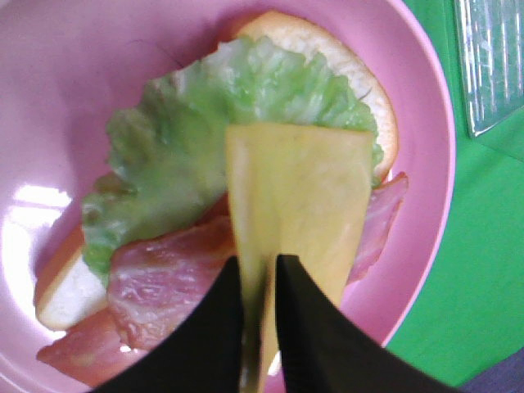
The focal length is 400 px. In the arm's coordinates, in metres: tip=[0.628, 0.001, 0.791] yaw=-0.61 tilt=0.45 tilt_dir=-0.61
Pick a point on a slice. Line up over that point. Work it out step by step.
Slice: at (299, 179)
Where the gripper would land: (260, 284)
Gap right in the picture ~ 0.022 m
Gap up in the picture ~ 0.025 m
Picture right, in the arm's axes = (cos(yaw), sin(yaw)) = (cos(-0.61), sin(-0.61)) = (0.820, -0.573)
Picture up, in the arm's axes = (-sin(yaw), cos(yaw)) = (0.573, 0.820)
Move = gap right * picture right + gap up * picture up = 0.022 * (0.820, -0.573) + 0.025 * (0.573, 0.820) = (0.032, 0.008) m
New position = tip + move = (0.628, 0.001) + (0.032, 0.008) = (0.660, 0.009) m
Length of the move = sqrt(0.032**2 + 0.008**2) = 0.033 m
Already lined up (within 0.02 m)? 0.033 >= 0.02, so no
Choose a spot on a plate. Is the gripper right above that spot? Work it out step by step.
Plate: at (79, 59)
Where the gripper would land: (260, 284)
Gap right in the picture ~ -0.038 m
Gap up in the picture ~ 0.061 m
Picture right, in the arm's axes = (cos(yaw), sin(yaw)) = (cos(-0.61), sin(-0.61)) = (0.820, -0.573)
Picture up, in the arm's axes = (-sin(yaw), cos(yaw)) = (0.573, 0.820)
Move = gap right * picture right + gap up * picture up = -0.038 * (0.820, -0.573) + 0.061 * (0.573, 0.820) = (0.004, 0.072) m
New position = tip + move = (0.628, 0.001) + (0.004, 0.072) = (0.632, 0.073) m
Length of the move = sqrt(0.004**2 + 0.072**2) = 0.072 m
Lined up (within 0.02 m)? 0.072 >= 0.02, so no
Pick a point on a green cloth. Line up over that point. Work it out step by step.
Green cloth: at (463, 325)
Where the gripper would land: (260, 284)
Gap right in the picture ~ 0.193 m
Gap up in the picture ~ -0.125 m
Picture right, in the arm's axes = (cos(yaw), sin(yaw)) = (cos(-0.61), sin(-0.61)) = (0.820, -0.573)
Picture up, in the arm's axes = (-sin(yaw), cos(yaw)) = (0.573, 0.820)
Move = gap right * picture right + gap up * picture up = 0.193 * (0.820, -0.573) + (-0.125) * (0.573, 0.820) = (0.087, -0.213) m
New position = tip + move = (0.628, 0.001) + (0.087, -0.213) = (0.715, -0.212) m
Length of the move = sqrt(0.087**2 + (-0.213)**2) = 0.230 m
Already lined up (within 0.02 m)? 0.230 >= 0.02, so no
